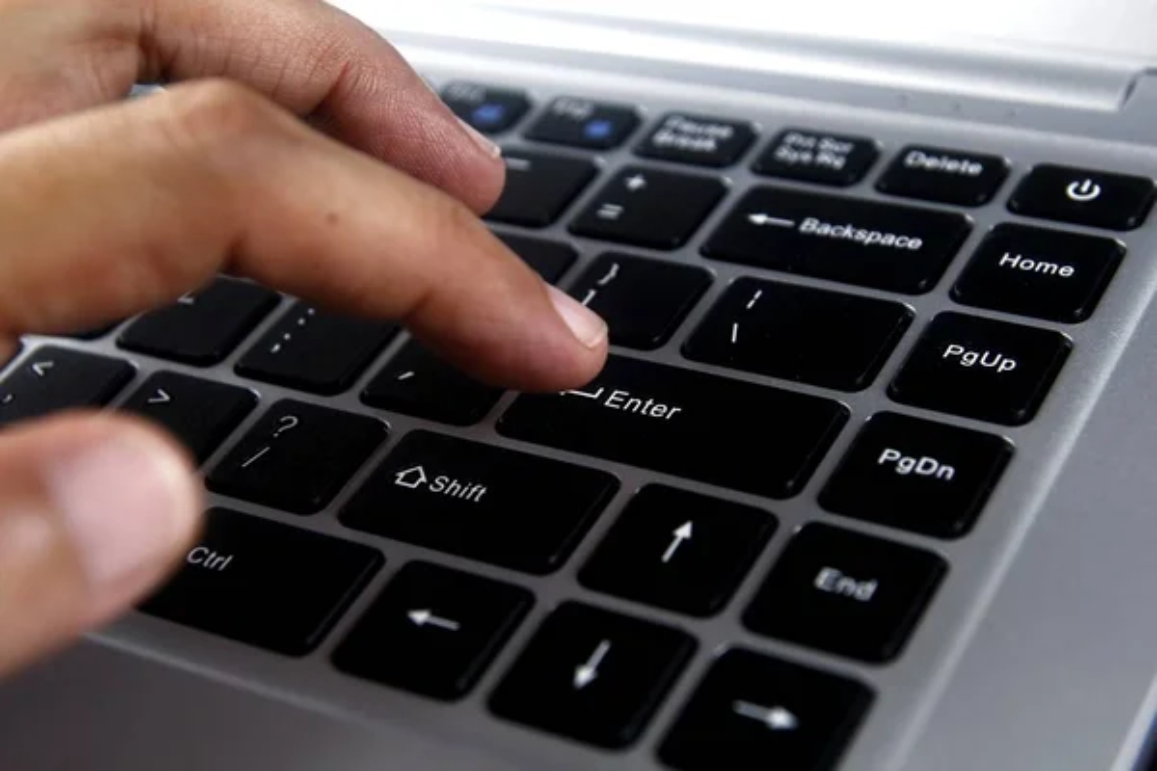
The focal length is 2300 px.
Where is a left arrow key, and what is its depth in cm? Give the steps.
Location: (432, 631)
Edges: (336, 664), (533, 598)
Apparent size = sqrt((533 - 336)^2 + (664 - 598)^2) = 208 px
Physical size: about 2.0 cm
Distance = focal length * physical size / apparent size = 2300 * 2.0 / 208 = 22.1 cm
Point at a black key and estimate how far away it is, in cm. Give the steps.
Location: (687, 426)
Edges: (513, 407), (830, 442)
Apparent size = sqrt((830 - 513)^2 + (442 - 407)^2) = 319 px
Physical size: about 3.4 cm
Distance = focal length * physical size / apparent size = 2300 * 3.4 / 319 = 24.5 cm
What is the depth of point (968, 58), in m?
0.294
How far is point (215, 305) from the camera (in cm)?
28.0
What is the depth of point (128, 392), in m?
0.271
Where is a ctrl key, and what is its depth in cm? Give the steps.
Location: (265, 583)
Edges: (141, 606), (380, 567)
Apparent size = sqrt((380 - 141)^2 + (606 - 567)^2) = 242 px
Physical size: about 2.5 cm
Distance = focal length * physical size / apparent size = 2300 * 2.5 / 242 = 23.8 cm
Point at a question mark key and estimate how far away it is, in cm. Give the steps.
Location: (297, 457)
Edges: (209, 486), (386, 428)
Apparent size = sqrt((386 - 209)^2 + (486 - 428)^2) = 186 px
Physical size: about 2.0 cm
Distance = focal length * physical size / apparent size = 2300 * 2.0 / 186 = 24.7 cm
